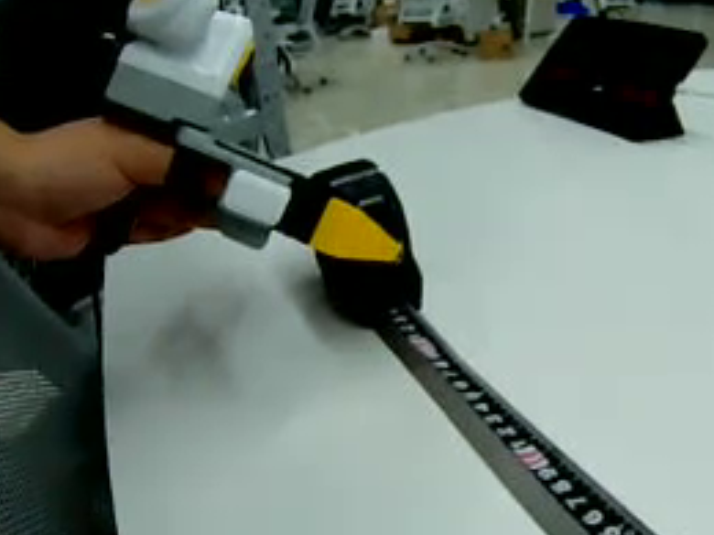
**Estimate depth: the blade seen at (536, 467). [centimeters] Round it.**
I'd estimate 22 cm.

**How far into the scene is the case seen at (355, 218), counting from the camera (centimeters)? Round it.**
Close to 31 cm.

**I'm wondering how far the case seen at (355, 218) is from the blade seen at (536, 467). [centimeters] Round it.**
That's roughly 16 cm.

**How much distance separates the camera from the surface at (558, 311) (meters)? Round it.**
About 0.32 m.

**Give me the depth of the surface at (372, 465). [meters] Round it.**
The surface at (372, 465) sits about 0.25 m away.

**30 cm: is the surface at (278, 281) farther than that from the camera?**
Yep

